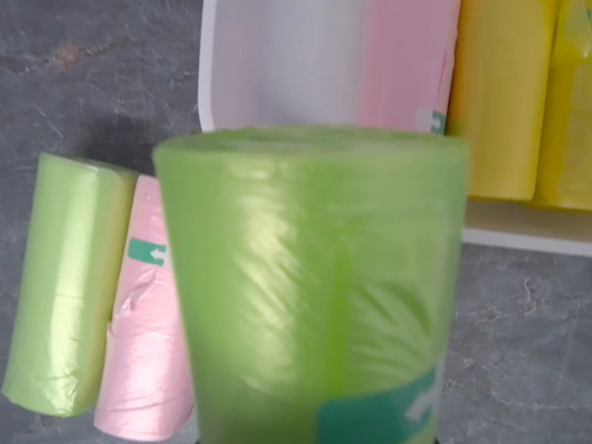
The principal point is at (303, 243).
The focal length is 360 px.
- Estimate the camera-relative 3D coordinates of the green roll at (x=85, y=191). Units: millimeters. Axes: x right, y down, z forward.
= -110, -21, 178
